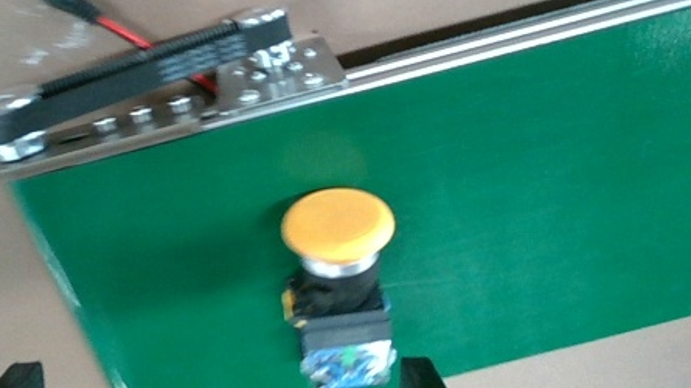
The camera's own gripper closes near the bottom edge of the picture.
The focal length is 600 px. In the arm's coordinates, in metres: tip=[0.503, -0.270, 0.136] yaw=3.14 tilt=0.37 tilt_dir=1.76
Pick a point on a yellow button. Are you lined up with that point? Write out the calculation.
Yellow button: pixel (337, 225)
Where the gripper would land: (221, 222)
Gap right in the picture ≈ 0.043 m
Gap up in the picture ≈ 0.003 m
Picture right, in the arm's axes = (cos(yaw), sin(yaw)) = (cos(3.14), sin(3.14)) = (-1.000, 0.002)
Picture up, in the arm's axes = (-sin(yaw), cos(yaw)) = (-0.002, -1.000)
Move = gap right * picture right + gap up * picture up = 0.043 * (-1.000, 0.002) + 0.003 * (-0.002, -1.000) = (-0.043, -0.003) m
New position = tip + move = (0.503, -0.270) + (-0.043, -0.003) = (0.460, -0.273) m
Distance to move = sqrt((-0.043)^2 + (-0.003)^2) = 0.043 m
Lined up (within 0.02 m)? 0.043 >= 0.02, so no
